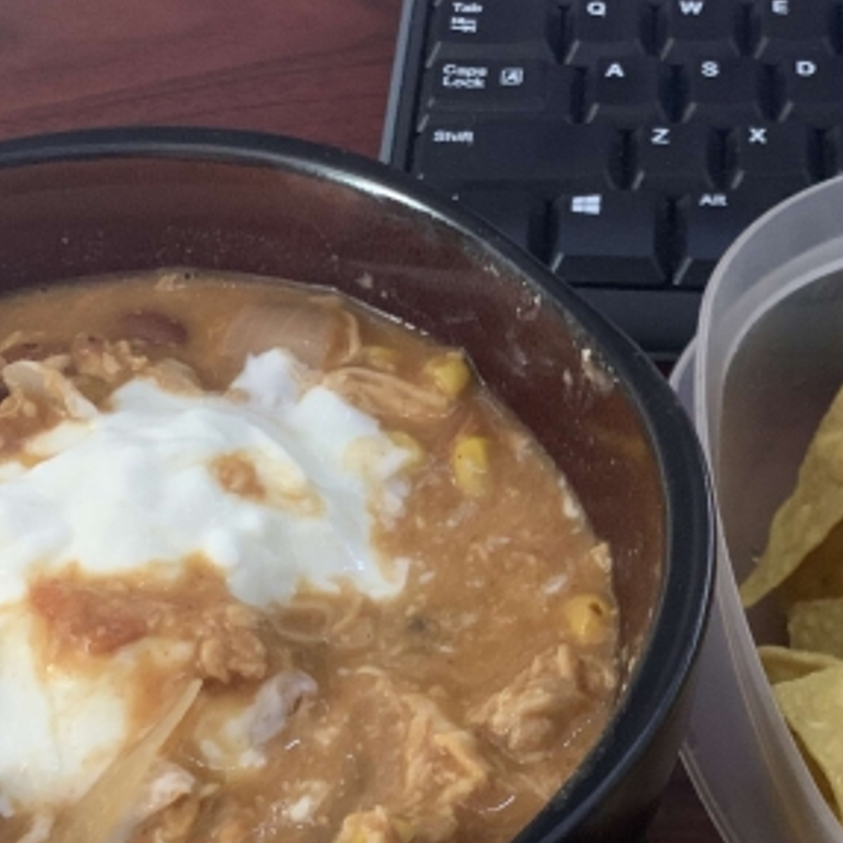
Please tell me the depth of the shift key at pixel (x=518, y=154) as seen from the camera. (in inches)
The shift key at pixel (x=518, y=154) sits about 17.7 inches away.
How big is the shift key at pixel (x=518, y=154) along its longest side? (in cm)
I'd guess 3.8 centimeters.
